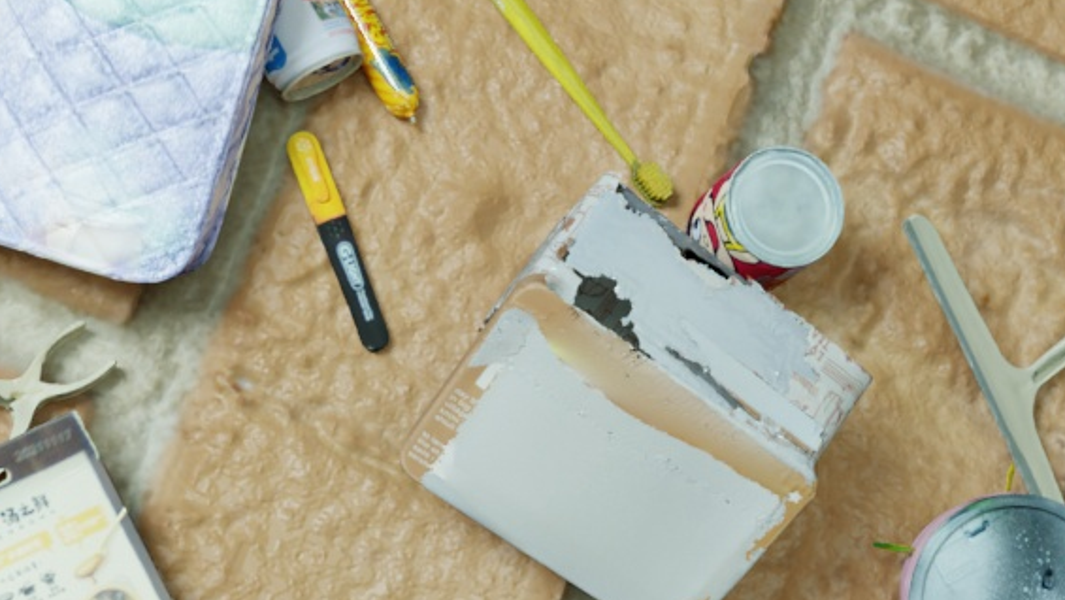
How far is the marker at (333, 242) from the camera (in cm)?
92.2
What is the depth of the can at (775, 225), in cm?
94.0
